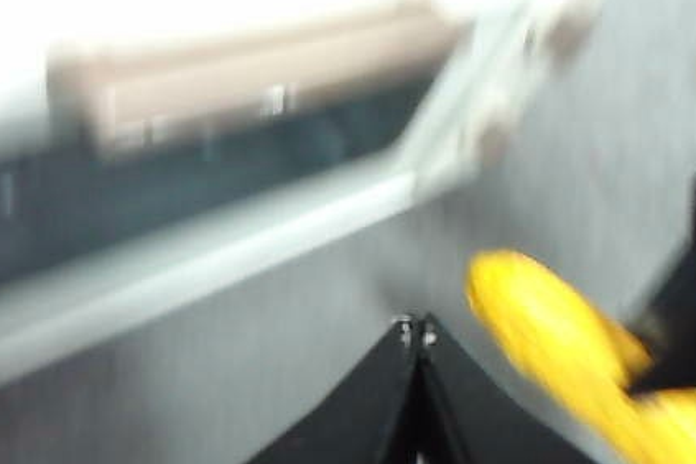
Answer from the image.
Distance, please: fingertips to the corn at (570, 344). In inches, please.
6.9 inches.
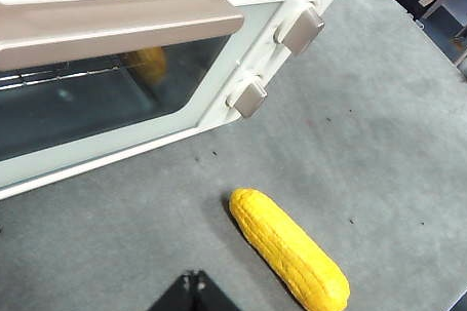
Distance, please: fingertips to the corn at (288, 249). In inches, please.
11.2 inches.
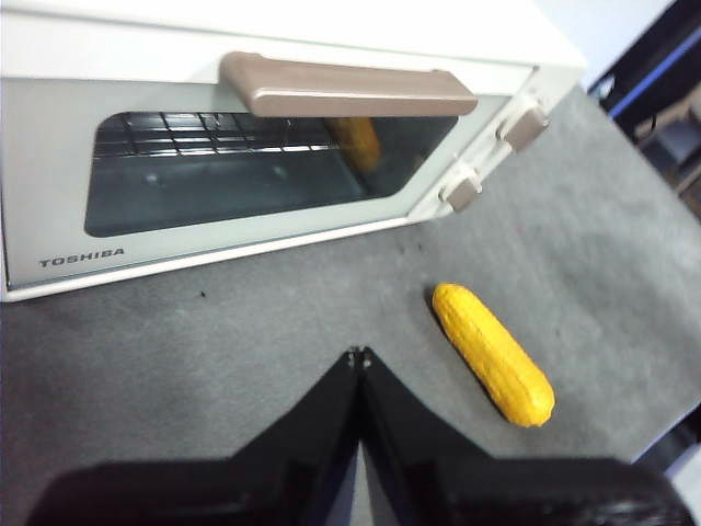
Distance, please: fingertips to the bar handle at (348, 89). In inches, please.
5.4 inches.
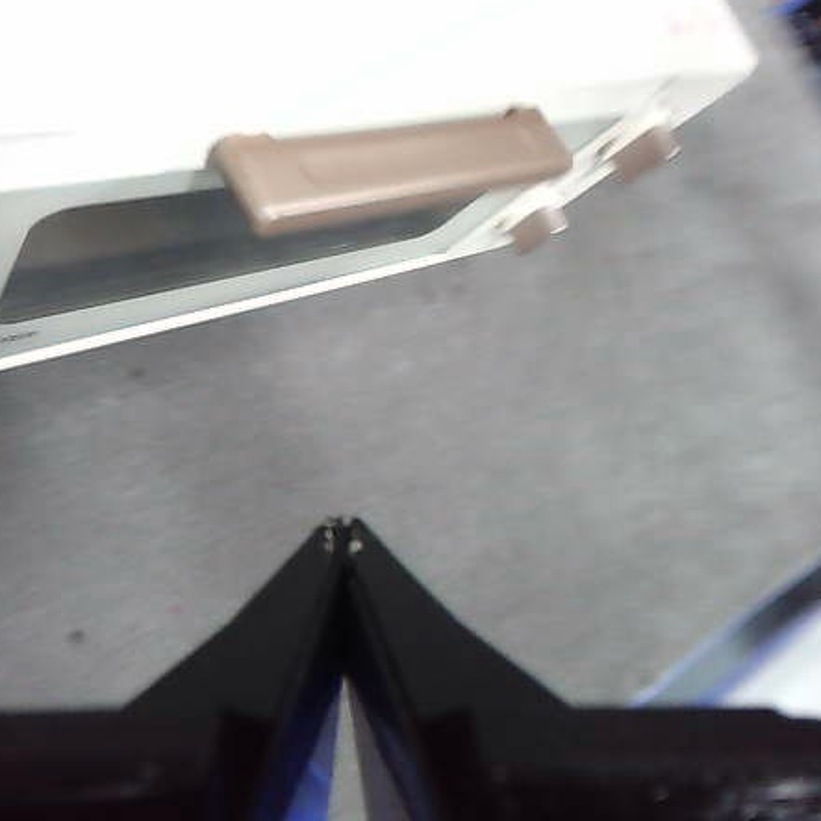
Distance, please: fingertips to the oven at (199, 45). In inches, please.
6.0 inches.
